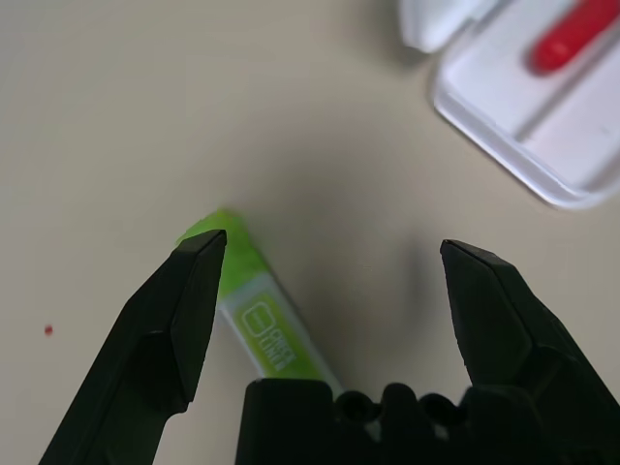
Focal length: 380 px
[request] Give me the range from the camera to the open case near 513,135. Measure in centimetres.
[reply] 15.7 cm
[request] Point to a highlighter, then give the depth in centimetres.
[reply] 260,311, 15.9 cm
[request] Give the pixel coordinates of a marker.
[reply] 571,38
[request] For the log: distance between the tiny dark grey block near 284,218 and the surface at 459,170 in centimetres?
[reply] no tiny dark grey block in view
